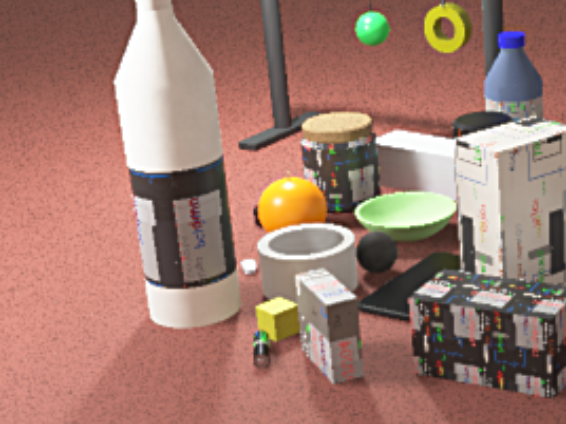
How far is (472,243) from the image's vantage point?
1205 millimetres

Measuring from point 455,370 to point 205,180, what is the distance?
296 millimetres

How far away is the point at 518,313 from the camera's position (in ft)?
3.323

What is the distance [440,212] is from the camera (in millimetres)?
1416

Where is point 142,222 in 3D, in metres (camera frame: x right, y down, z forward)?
(-0.129, 0.010, 1.213)

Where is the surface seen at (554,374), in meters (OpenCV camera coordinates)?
(0.216, 0.130, 1.013)

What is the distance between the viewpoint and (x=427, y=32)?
161.4cm

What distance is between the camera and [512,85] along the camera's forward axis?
1.464m

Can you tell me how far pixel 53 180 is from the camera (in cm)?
171.8

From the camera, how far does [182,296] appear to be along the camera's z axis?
48.03 inches

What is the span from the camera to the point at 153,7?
1.158 meters

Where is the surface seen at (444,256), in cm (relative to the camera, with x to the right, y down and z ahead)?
(16.5, 4.5, 131.0)

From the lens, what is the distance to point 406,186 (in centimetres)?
153.8

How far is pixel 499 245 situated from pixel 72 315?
425mm
